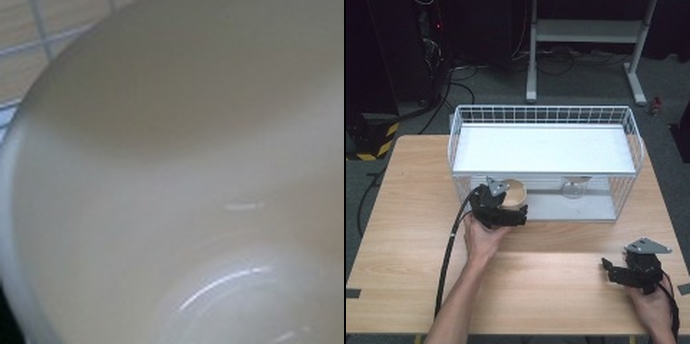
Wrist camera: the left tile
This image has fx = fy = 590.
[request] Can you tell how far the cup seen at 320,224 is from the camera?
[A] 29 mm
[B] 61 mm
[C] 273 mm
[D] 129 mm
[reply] D
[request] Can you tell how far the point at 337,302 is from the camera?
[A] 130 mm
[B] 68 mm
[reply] A
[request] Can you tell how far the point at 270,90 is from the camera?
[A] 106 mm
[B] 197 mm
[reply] A
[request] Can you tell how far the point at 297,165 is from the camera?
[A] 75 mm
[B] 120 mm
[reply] B
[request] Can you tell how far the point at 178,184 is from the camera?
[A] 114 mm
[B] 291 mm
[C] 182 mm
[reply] A
